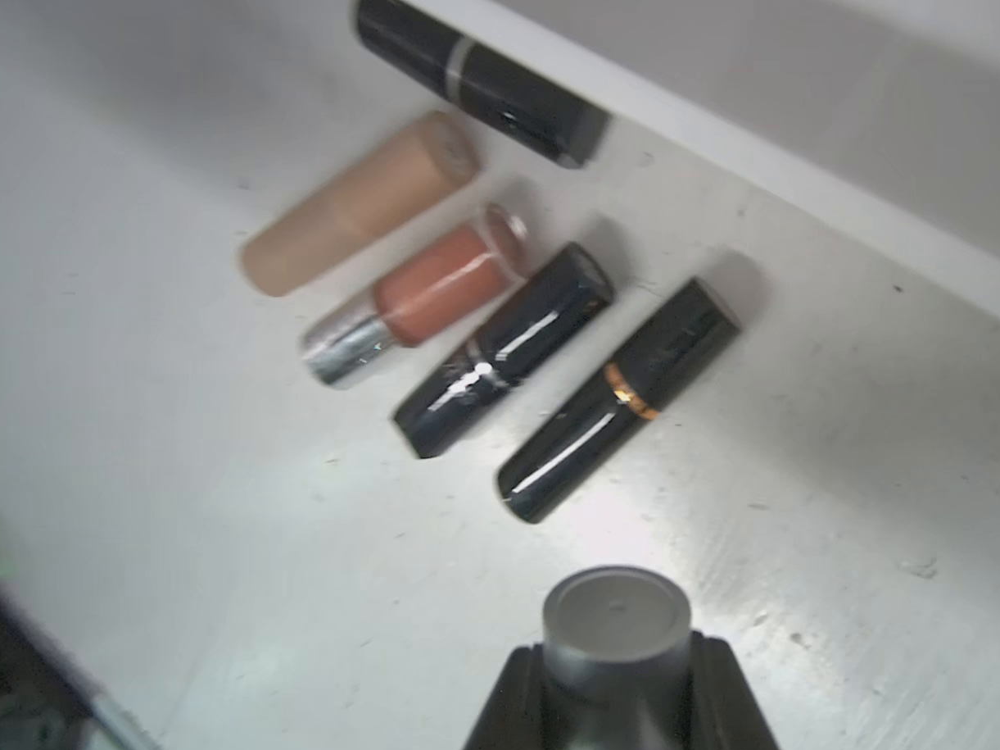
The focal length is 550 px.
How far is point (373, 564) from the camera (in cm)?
19.4
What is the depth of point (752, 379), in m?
0.146
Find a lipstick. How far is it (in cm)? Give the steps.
Pixel: (688, 329)
Endpoints: (511, 509), (719, 300)
Size in pixels = sqrt((719 - 511)^2 + (509 - 300)^2) = 295 px
Physical size: about 7.8 cm
Depth = focal length * physical size / size in pixels = 550 * 7.8 / 295 = 14.5 cm
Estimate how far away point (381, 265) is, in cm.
17.8
